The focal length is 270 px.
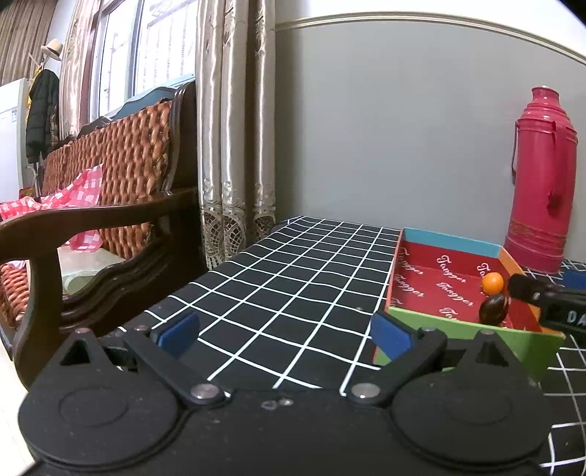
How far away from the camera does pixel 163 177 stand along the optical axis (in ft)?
2.229

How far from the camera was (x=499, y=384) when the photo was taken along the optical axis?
0.162 ft

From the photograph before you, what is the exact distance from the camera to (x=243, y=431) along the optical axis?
0.047m

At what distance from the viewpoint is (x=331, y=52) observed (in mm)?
555

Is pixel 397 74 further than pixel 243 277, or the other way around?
pixel 397 74

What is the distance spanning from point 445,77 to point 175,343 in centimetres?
69.4

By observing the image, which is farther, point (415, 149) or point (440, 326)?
point (415, 149)

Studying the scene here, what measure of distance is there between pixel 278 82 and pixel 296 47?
11.7 centimetres

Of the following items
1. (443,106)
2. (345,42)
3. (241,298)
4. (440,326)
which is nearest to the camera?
(440,326)

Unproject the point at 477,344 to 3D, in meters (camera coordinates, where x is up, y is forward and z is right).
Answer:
(-0.034, 0.074, 0.067)

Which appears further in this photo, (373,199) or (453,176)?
(373,199)

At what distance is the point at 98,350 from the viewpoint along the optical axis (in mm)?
69

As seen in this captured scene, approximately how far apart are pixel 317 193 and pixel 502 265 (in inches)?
19.02

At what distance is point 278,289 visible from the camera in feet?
1.087

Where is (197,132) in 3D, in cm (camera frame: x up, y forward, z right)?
(29.3, 61.8, -22.7)

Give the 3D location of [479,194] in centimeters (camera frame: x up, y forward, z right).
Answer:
(12.3, 50.1, 44.0)

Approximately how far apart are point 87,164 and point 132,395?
1.271m

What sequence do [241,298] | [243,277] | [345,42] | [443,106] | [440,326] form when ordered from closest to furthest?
[440,326] → [241,298] → [243,277] → [443,106] → [345,42]

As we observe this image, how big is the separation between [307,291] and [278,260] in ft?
0.339

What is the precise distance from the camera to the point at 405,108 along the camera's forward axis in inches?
20.69

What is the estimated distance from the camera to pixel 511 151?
0.430m

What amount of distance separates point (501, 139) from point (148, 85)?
1.587 metres

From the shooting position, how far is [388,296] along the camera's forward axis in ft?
0.641
